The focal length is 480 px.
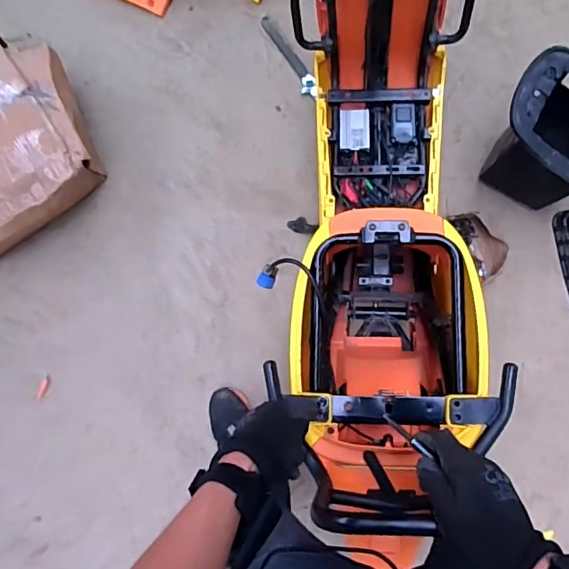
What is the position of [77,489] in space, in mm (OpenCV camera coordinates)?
(-498, 497, 1244)

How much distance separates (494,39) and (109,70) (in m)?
1.07

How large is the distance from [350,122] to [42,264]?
32.01 inches

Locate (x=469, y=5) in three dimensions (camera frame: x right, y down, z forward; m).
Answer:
(0.359, -0.543, 0.889)

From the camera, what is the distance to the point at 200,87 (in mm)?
1297

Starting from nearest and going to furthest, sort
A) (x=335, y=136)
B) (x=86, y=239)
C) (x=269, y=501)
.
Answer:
(x=269, y=501)
(x=335, y=136)
(x=86, y=239)

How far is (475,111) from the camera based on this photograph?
1.32 meters

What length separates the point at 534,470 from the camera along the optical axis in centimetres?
122.7

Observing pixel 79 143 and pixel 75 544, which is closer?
pixel 79 143

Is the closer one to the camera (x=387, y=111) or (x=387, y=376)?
(x=387, y=376)

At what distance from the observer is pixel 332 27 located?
0.97m

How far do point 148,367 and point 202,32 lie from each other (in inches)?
35.67

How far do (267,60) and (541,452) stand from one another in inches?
50.88

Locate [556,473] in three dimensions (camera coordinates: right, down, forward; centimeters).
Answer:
(72.2, 50.0, 122.4)

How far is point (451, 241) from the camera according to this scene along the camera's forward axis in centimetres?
67.1

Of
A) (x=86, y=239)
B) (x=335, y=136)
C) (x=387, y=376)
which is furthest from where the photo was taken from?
(x=86, y=239)

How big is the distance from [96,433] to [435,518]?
101.0cm

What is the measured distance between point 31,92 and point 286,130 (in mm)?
588

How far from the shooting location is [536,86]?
0.97 m

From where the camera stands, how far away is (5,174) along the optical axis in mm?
1076

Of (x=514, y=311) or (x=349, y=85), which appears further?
(x=514, y=311)

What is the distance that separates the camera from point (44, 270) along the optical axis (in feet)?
4.03

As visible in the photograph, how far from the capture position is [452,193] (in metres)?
1.29
